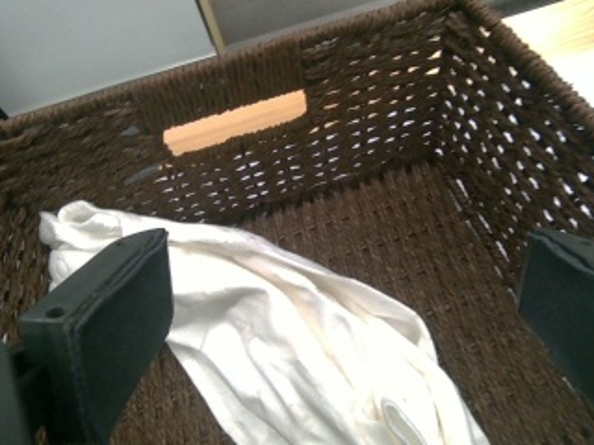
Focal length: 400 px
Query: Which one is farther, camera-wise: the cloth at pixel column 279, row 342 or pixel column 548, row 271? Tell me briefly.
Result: Looks like the cloth at pixel column 279, row 342.
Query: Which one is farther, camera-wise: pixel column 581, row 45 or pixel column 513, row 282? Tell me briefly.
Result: Looks like pixel column 581, row 45.
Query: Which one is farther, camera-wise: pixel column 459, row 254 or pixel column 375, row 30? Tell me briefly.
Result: Looks like pixel column 459, row 254.
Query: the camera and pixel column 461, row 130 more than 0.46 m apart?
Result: No
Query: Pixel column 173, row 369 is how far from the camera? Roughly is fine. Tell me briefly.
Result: Somewhere near 0.23 m.
